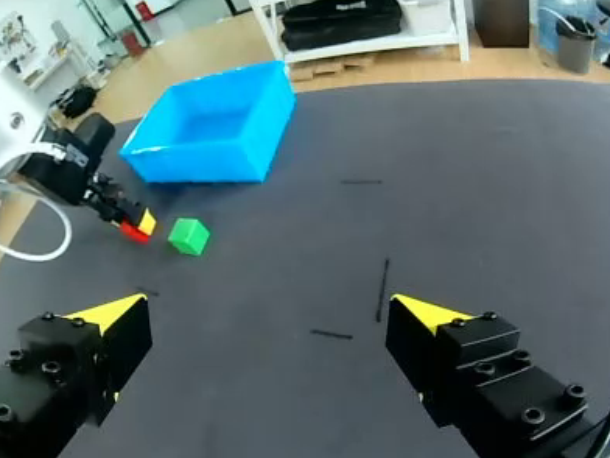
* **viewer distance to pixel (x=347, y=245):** 31.1 cm
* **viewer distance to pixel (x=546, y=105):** 31.2 cm
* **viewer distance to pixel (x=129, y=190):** 48.8 cm
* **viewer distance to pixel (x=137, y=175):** 50.4 cm
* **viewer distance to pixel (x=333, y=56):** 179.6 cm
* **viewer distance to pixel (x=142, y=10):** 314.1 cm
